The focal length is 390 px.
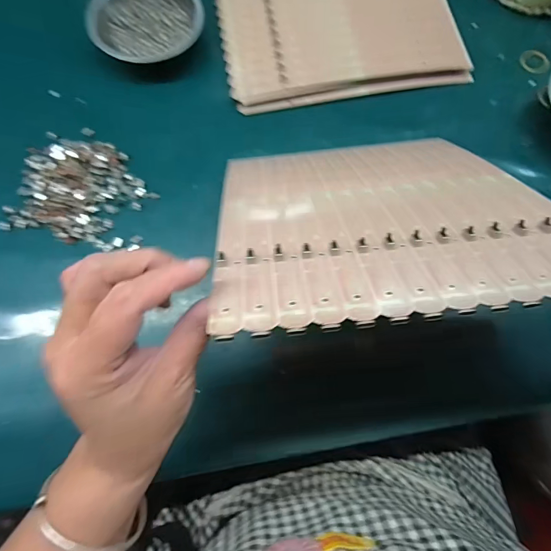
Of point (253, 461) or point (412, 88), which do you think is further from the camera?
point (412, 88)

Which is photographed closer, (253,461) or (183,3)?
(253,461)

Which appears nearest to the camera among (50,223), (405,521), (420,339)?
(405,521)

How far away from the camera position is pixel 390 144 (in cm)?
42.2

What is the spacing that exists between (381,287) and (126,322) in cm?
12.9

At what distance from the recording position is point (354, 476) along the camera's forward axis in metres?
0.393

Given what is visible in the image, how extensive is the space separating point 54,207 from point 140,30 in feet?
0.807

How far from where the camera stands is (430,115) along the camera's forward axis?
436mm

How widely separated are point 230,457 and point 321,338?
13.7cm

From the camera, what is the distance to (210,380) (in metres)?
0.385

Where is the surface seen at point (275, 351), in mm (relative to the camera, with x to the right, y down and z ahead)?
(1, 75, 398)

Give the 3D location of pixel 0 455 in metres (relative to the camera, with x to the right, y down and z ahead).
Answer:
(-0.250, 0.162, 0.384)

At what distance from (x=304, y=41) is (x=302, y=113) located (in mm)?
87

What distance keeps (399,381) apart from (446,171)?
197mm

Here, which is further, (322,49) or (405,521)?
(322,49)

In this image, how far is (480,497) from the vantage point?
1.460 ft

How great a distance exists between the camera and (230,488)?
42.3cm

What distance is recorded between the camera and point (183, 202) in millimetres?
412

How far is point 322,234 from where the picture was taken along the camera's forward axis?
0.847ft

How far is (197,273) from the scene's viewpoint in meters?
0.200

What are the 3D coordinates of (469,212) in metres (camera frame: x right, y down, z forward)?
(0.138, -0.045, 0.266)

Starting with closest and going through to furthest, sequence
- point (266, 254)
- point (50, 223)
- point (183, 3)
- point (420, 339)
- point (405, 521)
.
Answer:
point (266, 254), point (405, 521), point (420, 339), point (50, 223), point (183, 3)

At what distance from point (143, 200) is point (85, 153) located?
8.6 cm
